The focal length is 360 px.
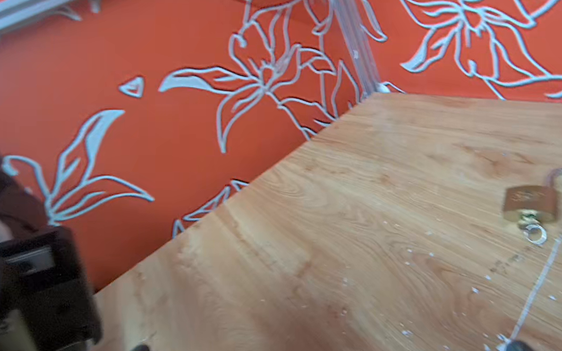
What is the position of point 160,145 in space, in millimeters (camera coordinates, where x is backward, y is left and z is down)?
(-731, 227, -56)

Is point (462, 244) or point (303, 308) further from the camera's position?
point (303, 308)

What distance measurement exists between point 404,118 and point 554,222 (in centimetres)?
37.6

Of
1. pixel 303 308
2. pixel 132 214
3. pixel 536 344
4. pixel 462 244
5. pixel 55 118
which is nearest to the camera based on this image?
pixel 536 344

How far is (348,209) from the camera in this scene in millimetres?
525

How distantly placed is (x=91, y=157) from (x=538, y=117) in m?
0.74

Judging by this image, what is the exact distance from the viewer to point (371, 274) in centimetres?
40.4

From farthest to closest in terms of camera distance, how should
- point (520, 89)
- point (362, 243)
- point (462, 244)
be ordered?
point (520, 89), point (362, 243), point (462, 244)

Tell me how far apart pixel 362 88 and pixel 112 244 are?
64.1 cm

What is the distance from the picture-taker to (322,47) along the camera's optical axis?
0.83 metres

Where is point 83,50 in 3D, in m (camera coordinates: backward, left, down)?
(-0.650, 0.329, -0.201)

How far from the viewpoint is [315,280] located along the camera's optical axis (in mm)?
442

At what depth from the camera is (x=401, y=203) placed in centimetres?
47.8

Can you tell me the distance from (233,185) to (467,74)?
1.728 ft

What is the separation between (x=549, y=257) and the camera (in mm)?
307

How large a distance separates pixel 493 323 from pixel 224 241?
43.2 centimetres

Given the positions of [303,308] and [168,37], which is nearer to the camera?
[303,308]

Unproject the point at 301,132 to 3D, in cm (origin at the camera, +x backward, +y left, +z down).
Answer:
(-84.9, -5.4, -9.9)

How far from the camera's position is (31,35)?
0.62 meters

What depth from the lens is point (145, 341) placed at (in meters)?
0.51

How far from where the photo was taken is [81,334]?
203 millimetres

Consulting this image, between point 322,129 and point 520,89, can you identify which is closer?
point 520,89

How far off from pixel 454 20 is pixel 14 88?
0.74 meters
